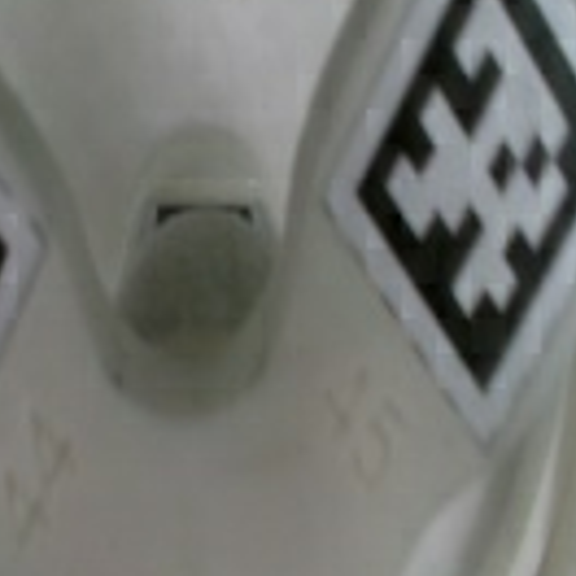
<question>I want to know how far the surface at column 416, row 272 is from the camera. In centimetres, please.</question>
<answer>approx. 7.6 cm</answer>
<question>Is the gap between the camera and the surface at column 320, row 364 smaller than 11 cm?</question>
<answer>yep</answer>
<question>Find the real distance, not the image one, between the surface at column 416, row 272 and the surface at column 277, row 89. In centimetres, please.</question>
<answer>approx. 11.0 cm</answer>
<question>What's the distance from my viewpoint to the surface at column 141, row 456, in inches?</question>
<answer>approx. 3.1 in</answer>
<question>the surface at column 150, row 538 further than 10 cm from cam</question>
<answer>nope</answer>
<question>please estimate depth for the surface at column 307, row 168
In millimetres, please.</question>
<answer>approx. 76 mm</answer>
